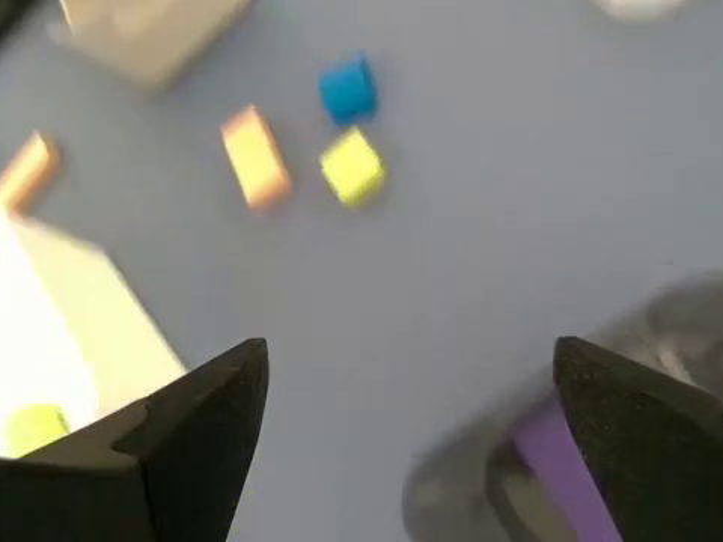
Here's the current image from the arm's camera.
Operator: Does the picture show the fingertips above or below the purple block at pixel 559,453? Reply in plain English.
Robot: In the picture, the fingertips are above the purple block at pixel 559,453.
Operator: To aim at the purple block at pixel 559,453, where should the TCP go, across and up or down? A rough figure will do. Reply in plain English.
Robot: Pointing the fingers straight at the purple block at pixel 559,453 calls for a shift of 0.07 m right and 0.09 m down.
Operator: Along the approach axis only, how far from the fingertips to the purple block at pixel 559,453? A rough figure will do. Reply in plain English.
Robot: Measured along the approach axis, the fingertips are short of the purple block at pixel 559,453 by 0.07 m.
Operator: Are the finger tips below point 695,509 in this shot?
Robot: No.
